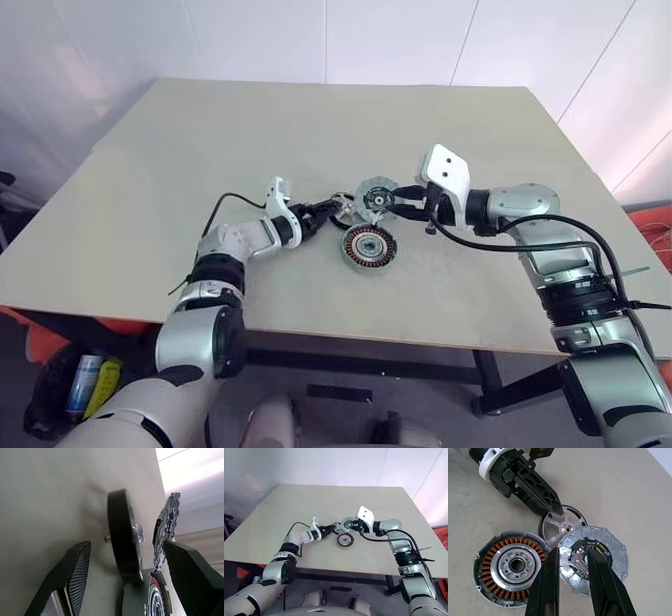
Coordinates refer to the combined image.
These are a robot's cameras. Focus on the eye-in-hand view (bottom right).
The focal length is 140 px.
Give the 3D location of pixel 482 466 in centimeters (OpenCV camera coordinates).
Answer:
(-9.7, -8.1, 17.1)

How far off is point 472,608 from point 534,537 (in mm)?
109

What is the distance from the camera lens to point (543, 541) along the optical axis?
0.637 ft

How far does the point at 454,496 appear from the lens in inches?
8.65

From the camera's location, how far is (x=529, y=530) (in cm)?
23.0

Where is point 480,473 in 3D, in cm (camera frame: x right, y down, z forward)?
(-10.4, -7.7, 18.0)

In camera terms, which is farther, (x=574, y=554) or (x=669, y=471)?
(x=669, y=471)

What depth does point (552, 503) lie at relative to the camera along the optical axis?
192 millimetres

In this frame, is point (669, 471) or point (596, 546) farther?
point (669, 471)

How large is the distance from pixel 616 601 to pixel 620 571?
0.258 feet

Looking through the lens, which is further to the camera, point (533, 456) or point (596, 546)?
point (533, 456)

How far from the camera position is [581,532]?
0.504 ft

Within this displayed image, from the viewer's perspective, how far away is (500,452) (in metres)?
0.164

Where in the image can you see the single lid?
(606, 553)

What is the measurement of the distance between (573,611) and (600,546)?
8.8 cm

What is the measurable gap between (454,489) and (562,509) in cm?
18.2

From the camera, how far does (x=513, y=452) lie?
0.173 meters

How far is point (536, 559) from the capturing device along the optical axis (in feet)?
0.607
